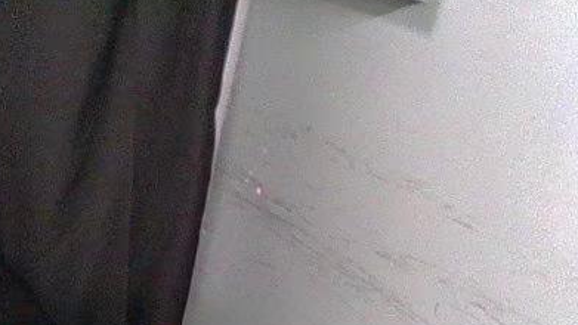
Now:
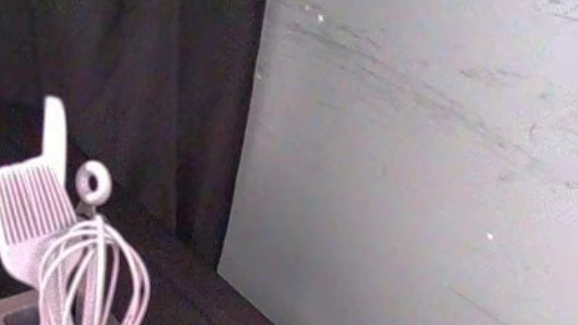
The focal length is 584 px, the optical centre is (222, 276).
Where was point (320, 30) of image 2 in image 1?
[257, 200]
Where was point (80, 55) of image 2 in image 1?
[41, 211]
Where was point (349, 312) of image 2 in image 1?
out of view
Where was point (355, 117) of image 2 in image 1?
[289, 277]
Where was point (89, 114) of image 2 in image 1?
[46, 260]
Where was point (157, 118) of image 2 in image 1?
[110, 265]
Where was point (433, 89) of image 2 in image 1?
[354, 263]
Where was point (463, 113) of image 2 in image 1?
[379, 286]
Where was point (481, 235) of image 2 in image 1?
out of view
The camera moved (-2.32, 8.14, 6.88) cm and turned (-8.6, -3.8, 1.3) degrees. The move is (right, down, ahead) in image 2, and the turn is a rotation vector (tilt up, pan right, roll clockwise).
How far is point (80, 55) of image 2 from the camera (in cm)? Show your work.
Match in image 1: (41, 211)
Lens distortion: small
With the camera's turn undone = (41, 211) rotated by (8.6, 3.8, -1.3) degrees = (76, 126)
Disparity in y = 126 - 55 = 71 px
Pixels from centre = 126 - 276 = -150 px
Depth = (focal length * move down - pixels from centre * move ahead) / disparity = (584 * 8.14 - (-150) * 6.88) / 71 = (4753.76 - (-1032)) / 71 = 5785.76 / 71 = 81.5 cm
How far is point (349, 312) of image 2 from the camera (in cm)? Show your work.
Match in image 1: out of view, so can't triangulate
Depth by eye: about 88.9 cm
